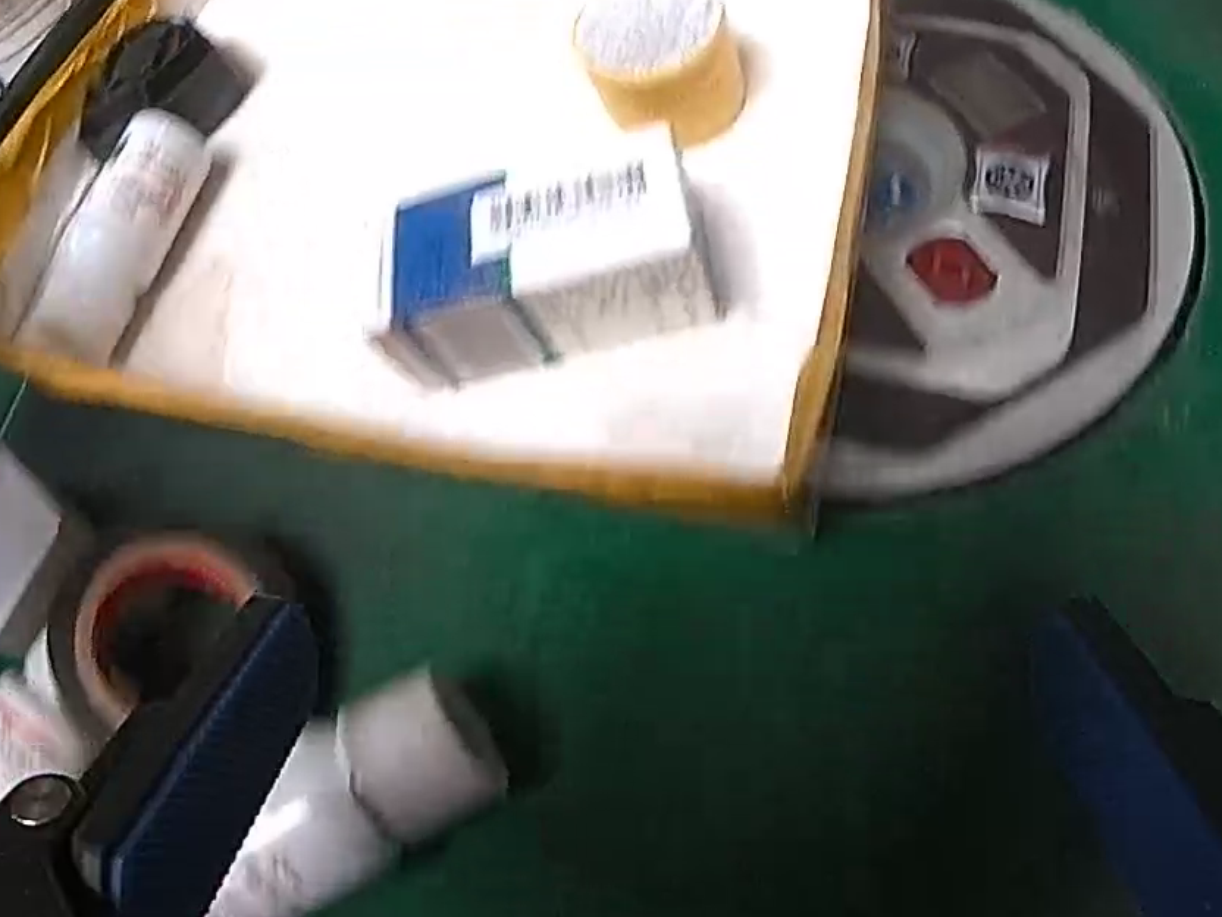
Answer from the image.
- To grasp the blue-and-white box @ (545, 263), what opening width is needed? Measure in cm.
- Approximately 4 cm.
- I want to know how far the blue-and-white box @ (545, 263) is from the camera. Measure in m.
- I'd estimate 0.19 m.
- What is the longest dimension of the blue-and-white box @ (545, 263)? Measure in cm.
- It comes to about 7 cm.
